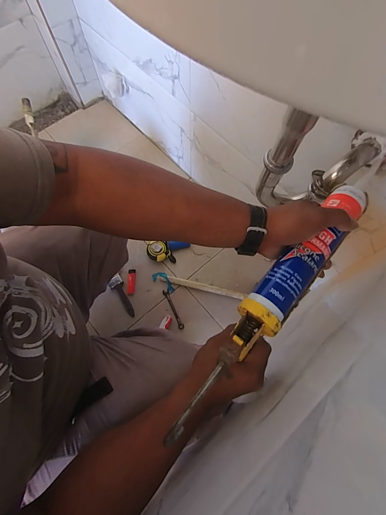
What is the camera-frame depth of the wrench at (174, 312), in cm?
83.4
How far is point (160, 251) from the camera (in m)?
0.86
